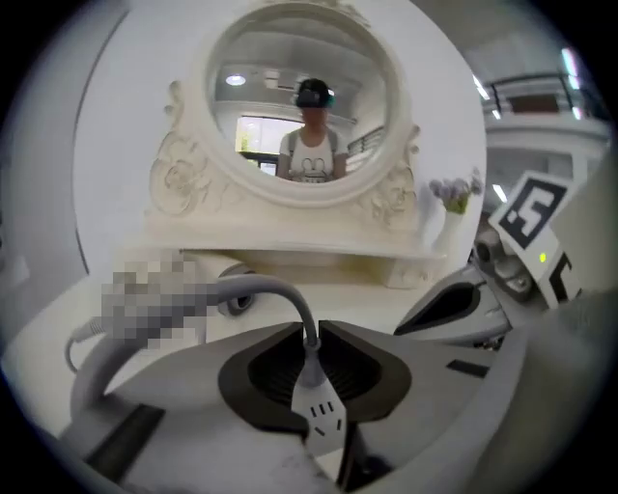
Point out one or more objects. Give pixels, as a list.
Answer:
- plug (311,382)

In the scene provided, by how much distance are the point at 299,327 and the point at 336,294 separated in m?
0.18

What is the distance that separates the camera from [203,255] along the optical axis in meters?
0.18

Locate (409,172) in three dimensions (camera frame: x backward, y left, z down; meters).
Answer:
(-0.323, -0.273, -0.204)

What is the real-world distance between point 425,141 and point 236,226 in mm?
587

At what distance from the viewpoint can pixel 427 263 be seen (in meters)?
0.28

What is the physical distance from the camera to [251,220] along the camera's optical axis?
29.3 centimetres

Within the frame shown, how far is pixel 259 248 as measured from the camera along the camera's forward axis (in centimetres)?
19.6

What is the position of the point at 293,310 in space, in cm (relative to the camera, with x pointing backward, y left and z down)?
(-20.5, 2.4, 9.4)

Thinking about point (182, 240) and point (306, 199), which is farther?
point (306, 199)

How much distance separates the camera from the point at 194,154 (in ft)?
0.71

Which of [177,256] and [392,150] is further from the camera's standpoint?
[392,150]

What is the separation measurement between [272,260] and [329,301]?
0.16 metres

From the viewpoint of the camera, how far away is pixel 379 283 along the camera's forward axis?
311 millimetres

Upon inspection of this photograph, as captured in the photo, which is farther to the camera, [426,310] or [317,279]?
[317,279]

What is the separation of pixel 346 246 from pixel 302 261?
0.14 metres

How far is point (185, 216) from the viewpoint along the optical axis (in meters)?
0.25

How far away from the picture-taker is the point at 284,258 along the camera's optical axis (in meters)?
0.33
